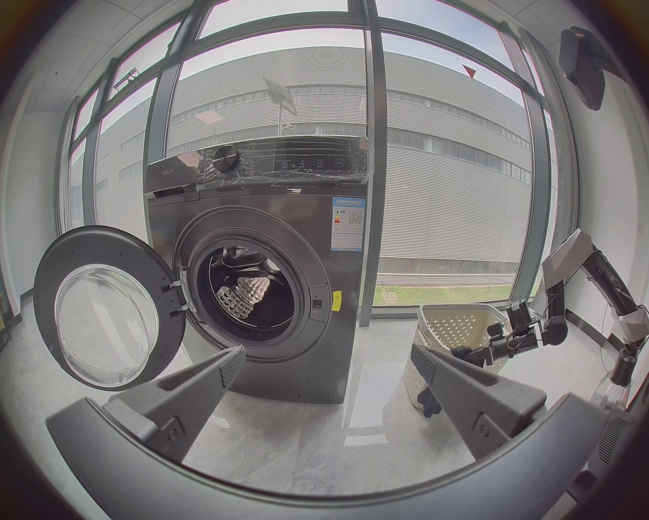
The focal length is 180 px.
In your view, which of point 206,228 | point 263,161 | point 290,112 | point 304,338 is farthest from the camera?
point 290,112

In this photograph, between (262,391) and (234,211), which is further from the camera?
(262,391)

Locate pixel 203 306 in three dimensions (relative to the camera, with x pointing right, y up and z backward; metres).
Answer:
(-0.346, -0.133, -0.438)

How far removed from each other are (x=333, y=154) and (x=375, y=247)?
0.644 metres

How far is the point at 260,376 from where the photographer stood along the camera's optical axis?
0.501m

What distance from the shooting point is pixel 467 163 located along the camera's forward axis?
31.29 inches

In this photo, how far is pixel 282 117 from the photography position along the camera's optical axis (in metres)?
0.793

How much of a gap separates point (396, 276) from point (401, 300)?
0.192 meters

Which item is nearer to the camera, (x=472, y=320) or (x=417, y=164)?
(x=472, y=320)

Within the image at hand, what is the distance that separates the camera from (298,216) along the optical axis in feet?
1.150

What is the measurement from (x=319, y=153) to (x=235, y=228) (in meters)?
0.243

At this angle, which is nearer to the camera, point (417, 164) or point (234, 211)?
point (234, 211)

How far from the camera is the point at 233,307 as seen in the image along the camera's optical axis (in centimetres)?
53.9

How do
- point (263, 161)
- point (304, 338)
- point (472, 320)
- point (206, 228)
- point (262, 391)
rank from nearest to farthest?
point (263, 161), point (206, 228), point (304, 338), point (262, 391), point (472, 320)

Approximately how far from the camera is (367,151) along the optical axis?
0.307 meters

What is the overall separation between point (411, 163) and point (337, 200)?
78.0 centimetres

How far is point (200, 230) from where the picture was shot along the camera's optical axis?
0.371m

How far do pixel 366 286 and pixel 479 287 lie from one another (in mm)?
965

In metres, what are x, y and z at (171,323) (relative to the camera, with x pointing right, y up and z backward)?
(-0.425, -0.175, -0.376)

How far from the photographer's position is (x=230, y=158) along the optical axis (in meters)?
0.304

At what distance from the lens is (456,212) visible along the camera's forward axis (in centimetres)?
89.5

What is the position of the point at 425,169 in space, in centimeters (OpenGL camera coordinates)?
(56.1, 50.4, -83.0)

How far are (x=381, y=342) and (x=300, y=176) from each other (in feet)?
3.005
